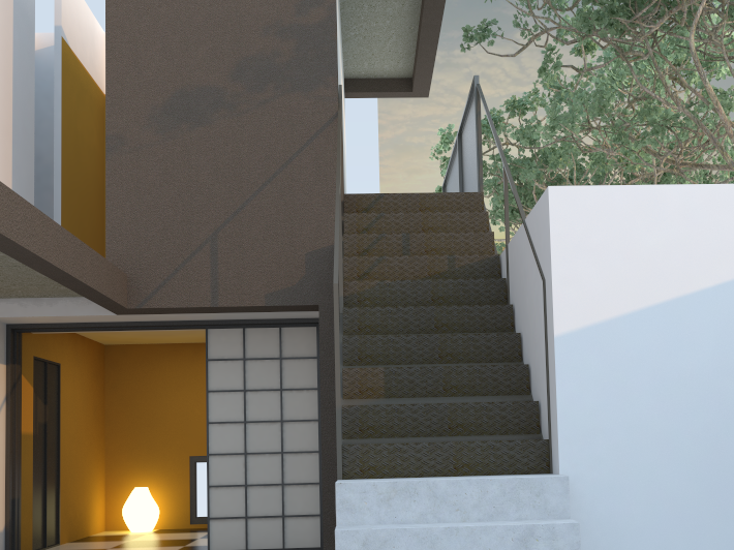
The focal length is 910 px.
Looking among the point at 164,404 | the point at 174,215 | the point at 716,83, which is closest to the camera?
the point at 174,215

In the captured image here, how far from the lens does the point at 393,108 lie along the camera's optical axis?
20.2m

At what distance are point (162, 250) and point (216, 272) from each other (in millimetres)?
432

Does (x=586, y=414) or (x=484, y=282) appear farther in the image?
(x=484, y=282)

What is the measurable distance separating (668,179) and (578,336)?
967cm

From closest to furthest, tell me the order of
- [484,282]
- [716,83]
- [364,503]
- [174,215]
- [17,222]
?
[364,503]
[17,222]
[484,282]
[174,215]
[716,83]

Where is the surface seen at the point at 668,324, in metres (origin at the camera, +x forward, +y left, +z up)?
(4.71, -1.58, -0.25)

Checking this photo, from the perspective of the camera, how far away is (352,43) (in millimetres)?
10037

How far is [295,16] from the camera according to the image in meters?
7.32

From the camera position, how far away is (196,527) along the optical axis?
9.93 metres

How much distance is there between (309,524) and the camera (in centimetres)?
733

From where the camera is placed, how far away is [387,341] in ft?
18.5

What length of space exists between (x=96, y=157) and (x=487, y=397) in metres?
6.59

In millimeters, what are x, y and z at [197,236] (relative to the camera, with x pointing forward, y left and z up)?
(6986, 1263, 282)

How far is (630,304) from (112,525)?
7168 millimetres

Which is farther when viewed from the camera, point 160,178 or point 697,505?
point 160,178

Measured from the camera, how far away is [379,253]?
6725mm

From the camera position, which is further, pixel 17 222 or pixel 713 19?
pixel 713 19

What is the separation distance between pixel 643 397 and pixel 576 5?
4507 millimetres

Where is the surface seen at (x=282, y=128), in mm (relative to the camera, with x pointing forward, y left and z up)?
(7146, 635, 1100)

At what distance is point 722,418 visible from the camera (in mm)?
4617

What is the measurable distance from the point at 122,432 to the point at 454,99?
39.9ft

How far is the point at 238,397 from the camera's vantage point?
7.53 meters
